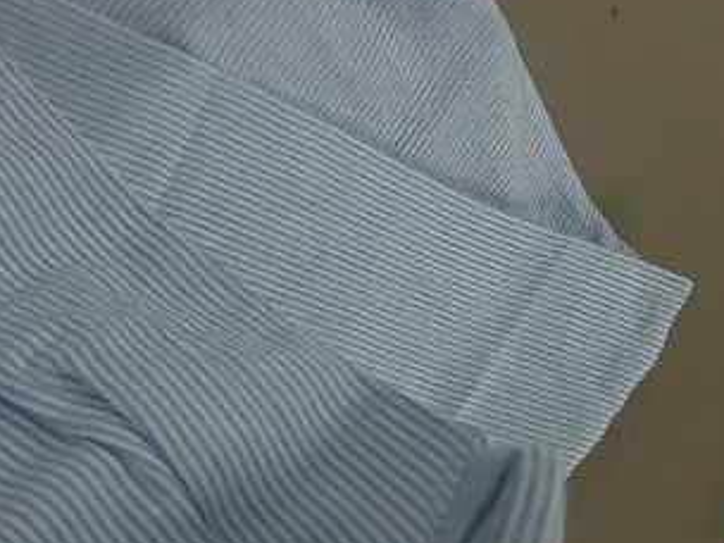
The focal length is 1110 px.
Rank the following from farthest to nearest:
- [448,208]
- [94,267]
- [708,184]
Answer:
[708,184] > [448,208] > [94,267]

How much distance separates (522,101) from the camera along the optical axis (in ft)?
1.364

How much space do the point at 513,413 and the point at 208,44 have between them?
0.542 feet

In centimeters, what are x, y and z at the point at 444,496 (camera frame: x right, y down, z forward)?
(1.9, 5.2, 25.5)

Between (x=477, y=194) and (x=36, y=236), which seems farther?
(x=477, y=194)

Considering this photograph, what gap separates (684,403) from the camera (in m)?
0.475

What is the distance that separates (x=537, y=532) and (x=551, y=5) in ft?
0.940

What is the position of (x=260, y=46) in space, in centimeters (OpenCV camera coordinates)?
(-3.2, -7.0, 35.1)

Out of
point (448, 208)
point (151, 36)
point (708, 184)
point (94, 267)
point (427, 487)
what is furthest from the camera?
point (708, 184)

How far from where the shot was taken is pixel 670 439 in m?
0.471

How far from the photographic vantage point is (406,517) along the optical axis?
10.03 inches

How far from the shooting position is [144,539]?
253 mm

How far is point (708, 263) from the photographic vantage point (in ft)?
1.578

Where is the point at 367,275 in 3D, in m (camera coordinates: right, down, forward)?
(0.002, 0.001, 0.372)

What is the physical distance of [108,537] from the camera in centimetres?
24.9

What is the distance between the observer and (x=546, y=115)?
423 mm

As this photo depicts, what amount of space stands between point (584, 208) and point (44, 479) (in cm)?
25.5

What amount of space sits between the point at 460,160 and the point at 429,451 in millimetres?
159

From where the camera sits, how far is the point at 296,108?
356 mm

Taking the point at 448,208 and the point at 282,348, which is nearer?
the point at 282,348

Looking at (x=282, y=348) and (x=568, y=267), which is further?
(x=568, y=267)

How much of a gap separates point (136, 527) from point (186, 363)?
0.042 meters

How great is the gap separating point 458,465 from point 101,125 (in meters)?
0.145
